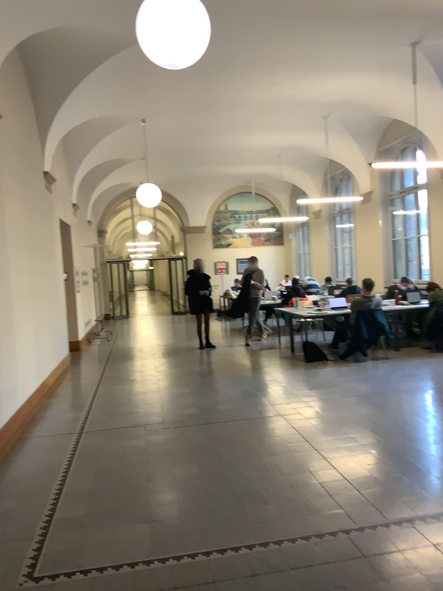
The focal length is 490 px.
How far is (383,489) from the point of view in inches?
129

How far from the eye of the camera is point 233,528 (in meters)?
2.88

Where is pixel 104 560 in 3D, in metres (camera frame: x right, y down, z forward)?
(-0.63, 1.46, 2.64)

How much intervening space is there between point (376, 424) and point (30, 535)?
3.01 metres

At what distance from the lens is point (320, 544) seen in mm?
2674

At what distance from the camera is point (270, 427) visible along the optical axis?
463 cm

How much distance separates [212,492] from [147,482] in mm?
519

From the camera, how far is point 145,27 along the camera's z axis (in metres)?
3.11

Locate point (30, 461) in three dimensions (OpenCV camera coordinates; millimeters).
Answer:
(-1584, 1435, 4082)

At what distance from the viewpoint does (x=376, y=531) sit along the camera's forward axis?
278cm

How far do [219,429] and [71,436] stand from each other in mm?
1399

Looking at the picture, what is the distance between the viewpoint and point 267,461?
3840 millimetres

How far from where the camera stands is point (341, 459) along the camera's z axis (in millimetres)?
3799

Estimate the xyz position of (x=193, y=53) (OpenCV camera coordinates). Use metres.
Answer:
(-0.18, -1.60, 3.33)

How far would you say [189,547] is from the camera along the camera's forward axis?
2.72 m
